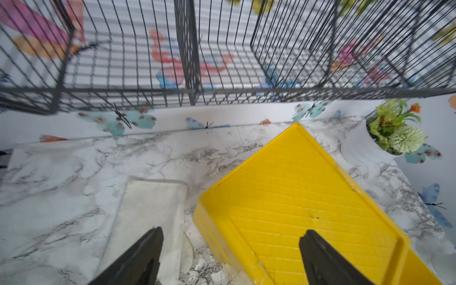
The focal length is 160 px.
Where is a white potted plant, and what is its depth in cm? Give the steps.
Position in the image: (383, 138)
Edge pixels: (377, 107), (385, 161)
Apparent size = √((385 - 377)² + (161 - 107)²) = 55 px
True size ≈ 15.2 cm
Distance from the camera = focal length × true size / apparent size = 160 × 15.2 / 55 = 44.2 cm
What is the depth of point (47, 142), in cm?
35.5
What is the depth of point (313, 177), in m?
0.207
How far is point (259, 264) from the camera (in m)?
0.150
